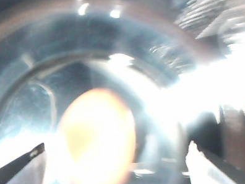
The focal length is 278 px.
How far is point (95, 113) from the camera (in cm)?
20.5
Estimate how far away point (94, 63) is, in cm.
21.3
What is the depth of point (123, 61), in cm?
21.5
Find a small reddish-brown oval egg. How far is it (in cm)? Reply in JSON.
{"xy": [96, 143], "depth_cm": 20.0}
